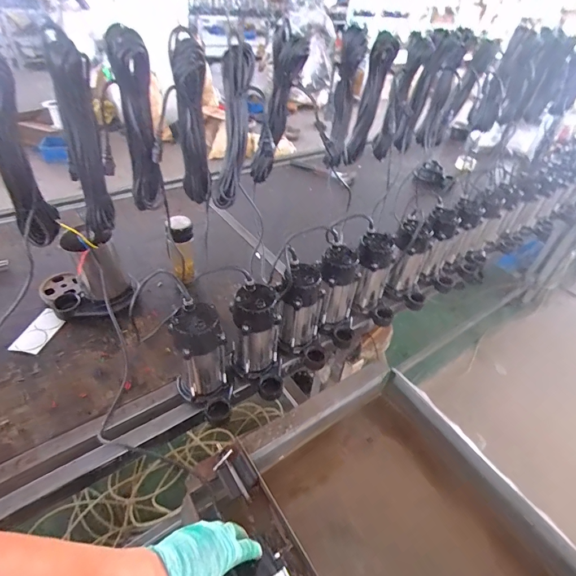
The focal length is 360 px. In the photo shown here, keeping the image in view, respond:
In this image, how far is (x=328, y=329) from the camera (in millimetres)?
965

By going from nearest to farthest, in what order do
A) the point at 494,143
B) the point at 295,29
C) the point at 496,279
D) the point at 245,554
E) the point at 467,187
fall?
1. the point at 245,554
2. the point at 295,29
3. the point at 467,187
4. the point at 494,143
5. the point at 496,279

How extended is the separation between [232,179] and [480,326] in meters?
1.659

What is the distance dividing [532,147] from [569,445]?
158.4 centimetres

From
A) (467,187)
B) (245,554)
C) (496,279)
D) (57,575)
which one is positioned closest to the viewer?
(57,575)

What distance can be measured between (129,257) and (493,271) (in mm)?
2178

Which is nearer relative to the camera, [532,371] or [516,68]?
[516,68]

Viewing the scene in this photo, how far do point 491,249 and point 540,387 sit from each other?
122.5 cm

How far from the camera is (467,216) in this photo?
1059 mm

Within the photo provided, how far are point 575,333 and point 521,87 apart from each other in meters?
1.645

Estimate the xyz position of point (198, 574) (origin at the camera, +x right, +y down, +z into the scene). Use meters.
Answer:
(-0.112, 0.358, 0.453)

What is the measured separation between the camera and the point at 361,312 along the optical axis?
101.9 centimetres

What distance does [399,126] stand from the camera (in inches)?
43.83

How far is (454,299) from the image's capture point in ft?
7.353

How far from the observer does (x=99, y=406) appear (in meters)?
0.764

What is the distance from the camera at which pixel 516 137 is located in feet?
7.382

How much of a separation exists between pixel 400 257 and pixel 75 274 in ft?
2.803

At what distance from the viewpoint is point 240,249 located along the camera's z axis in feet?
3.985

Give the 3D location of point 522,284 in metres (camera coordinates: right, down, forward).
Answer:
(1.412, -0.022, 2.188)

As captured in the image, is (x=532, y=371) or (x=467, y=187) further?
(x=532, y=371)

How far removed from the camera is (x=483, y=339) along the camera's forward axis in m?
1.964

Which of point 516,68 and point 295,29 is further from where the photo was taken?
point 516,68

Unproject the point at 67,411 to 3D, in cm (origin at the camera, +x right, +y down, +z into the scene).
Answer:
(-45.6, 25.6, 75.0)
